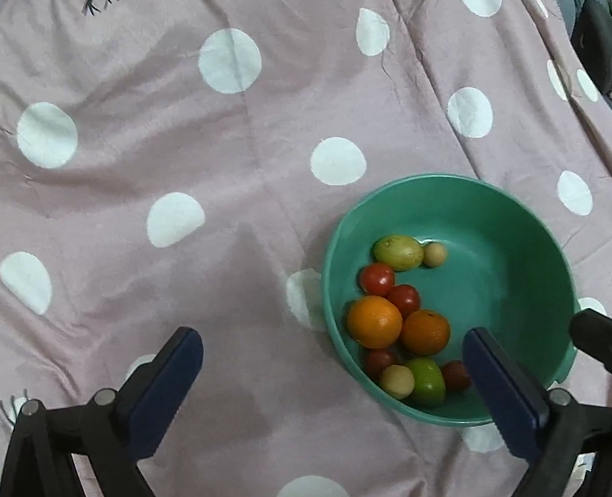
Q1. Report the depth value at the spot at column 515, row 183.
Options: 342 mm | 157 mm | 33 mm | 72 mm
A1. 342 mm

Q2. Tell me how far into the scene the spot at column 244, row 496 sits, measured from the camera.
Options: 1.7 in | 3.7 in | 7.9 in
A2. 7.9 in

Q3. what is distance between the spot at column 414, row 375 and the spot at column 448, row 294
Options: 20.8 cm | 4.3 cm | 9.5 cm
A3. 9.5 cm

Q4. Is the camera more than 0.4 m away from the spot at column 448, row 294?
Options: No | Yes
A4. No

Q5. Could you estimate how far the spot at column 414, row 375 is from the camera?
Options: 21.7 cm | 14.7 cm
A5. 21.7 cm

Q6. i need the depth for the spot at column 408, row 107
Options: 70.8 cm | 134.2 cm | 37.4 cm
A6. 37.4 cm

